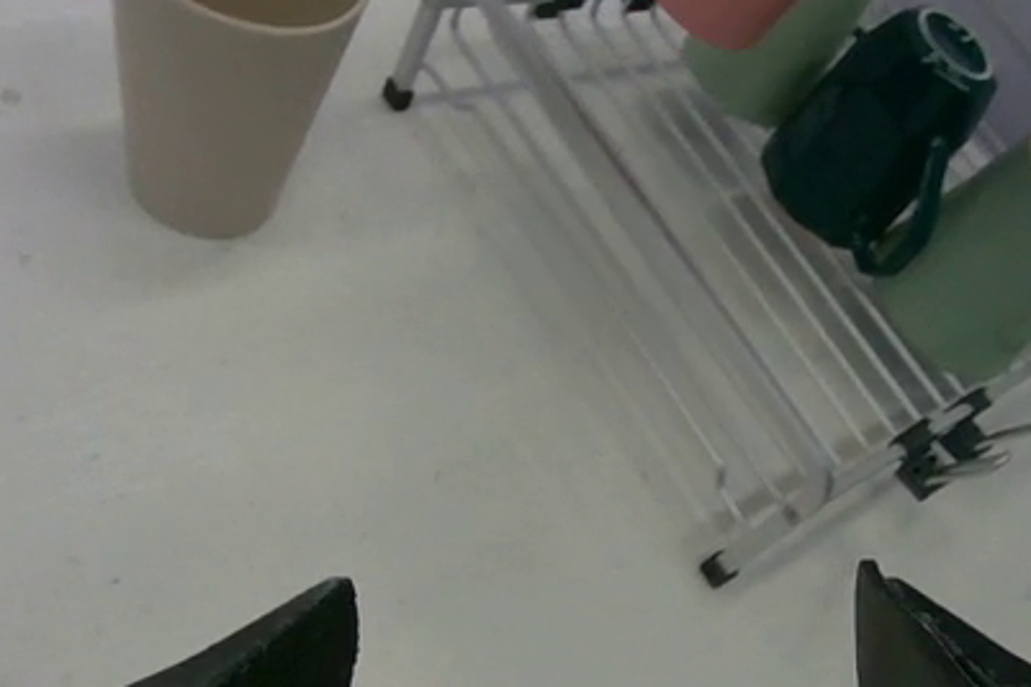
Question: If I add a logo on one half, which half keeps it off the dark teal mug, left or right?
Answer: left

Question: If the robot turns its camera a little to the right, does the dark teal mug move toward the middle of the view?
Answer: yes

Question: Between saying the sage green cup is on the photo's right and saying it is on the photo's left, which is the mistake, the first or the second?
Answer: the second

